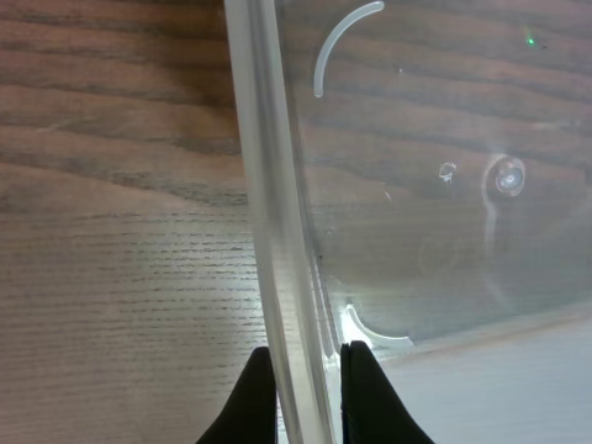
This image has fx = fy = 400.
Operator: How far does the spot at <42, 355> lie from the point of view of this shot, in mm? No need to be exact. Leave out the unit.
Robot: 172
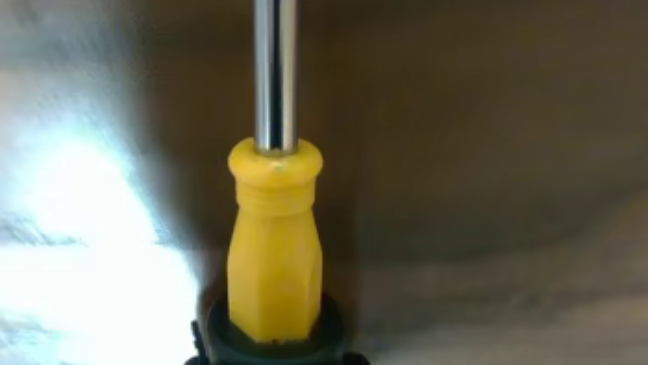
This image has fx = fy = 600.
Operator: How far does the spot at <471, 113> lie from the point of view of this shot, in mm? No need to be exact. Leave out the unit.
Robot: 82
